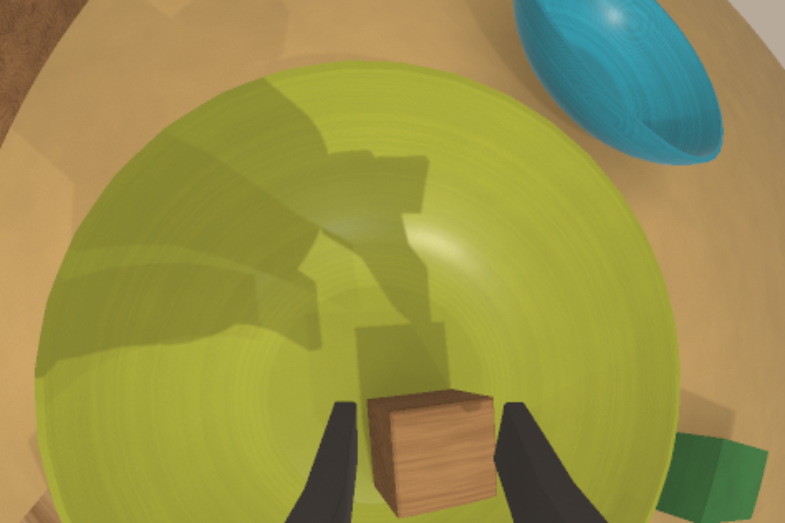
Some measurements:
my fingertips and the bowl seen at (350, 297), less than 3 cm apart? Return JSON.

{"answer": false}

Compute the x-y correction (end-effector frame, no approach) needed to point the gripper at the bowl seen at (628, 67). [cm] Return JSON. Count right and up as positive.

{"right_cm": 14.8, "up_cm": 14.7}

Quick one: in the hand's frame, is the block seen at (712, 479) up or down from the tool line, and how far (cm)? Return JSON. Count up as positive.

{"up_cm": -7.3}

How far is the cube seen at (433, 451) from the tool's pointing line, up or down, in the wrist camera image (cm)? Return JSON. Use signs: + is up.

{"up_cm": -1.4}

Give the two-axis move, ignoring depth, that centers the gripper on the spot at (288, 123). [cm] Return JSON. Positive means right and up.

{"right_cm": -3.8, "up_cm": 7.6}

Quick one: lateral offset from the jaws to the block seen at (712, 479) (cm)? Return JSON. Use signs: + is right.

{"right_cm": 16.2}

